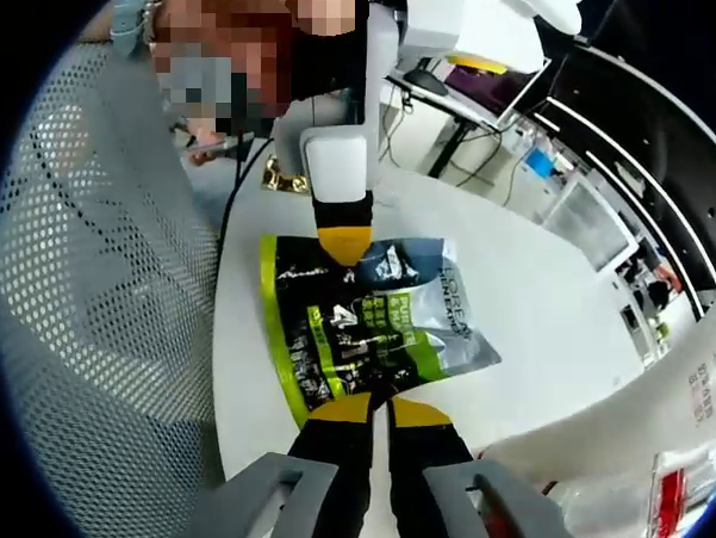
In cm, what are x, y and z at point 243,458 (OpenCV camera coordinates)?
(-5.5, 8.6, 8.3)

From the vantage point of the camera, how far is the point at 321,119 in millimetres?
77

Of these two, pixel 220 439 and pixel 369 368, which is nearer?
pixel 220 439

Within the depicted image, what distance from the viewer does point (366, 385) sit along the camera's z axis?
12.6 cm

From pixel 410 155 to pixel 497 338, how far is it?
192.5 centimetres

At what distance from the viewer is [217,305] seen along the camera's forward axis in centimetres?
13.1

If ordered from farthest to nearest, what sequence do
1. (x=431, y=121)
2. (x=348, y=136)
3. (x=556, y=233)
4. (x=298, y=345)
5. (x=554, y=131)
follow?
(x=554, y=131), (x=431, y=121), (x=556, y=233), (x=298, y=345), (x=348, y=136)

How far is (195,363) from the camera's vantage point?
4.27 inches

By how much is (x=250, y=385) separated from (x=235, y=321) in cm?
3.8

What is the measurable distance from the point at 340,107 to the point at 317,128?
0.036ft

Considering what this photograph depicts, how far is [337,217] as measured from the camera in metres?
0.107

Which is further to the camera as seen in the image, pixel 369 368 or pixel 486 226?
pixel 486 226

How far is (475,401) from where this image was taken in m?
0.144

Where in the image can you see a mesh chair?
(88, 292)

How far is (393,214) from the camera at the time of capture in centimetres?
26.1

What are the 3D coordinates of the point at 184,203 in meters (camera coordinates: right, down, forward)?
(-0.107, -0.041, 0.124)

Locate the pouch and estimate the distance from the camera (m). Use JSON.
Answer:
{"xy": [362, 328], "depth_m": 0.144}

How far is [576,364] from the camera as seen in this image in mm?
224

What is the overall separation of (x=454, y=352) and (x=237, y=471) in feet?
0.485
